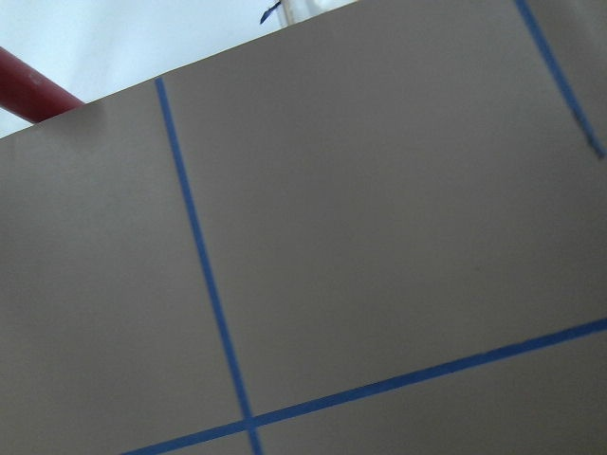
**Question:** Please report the distance between the lens and pixel 355,48. Answer in millimetres.
**Answer:** 482 millimeters.

**Question:** So how far away from us is pixel 61,204 in this picture? Answer in millimetres.
**Answer:** 516 millimeters.

**Question:** Depth of pixel 221,123 from the viewer? Answer in millimetres.
**Answer:** 496 millimeters.

**Question:** From where the camera stands, is pixel 303,146 or pixel 217,22 closer?
**Answer:** Pixel 303,146.

**Question:** depth check: pixel 43,178 vs pixel 357,238, which is farther
**Answer:** Pixel 43,178.

**Question:** how far between pixel 217,22 and pixel 61,204
Answer in millimetres.
**Answer:** 333 millimeters.

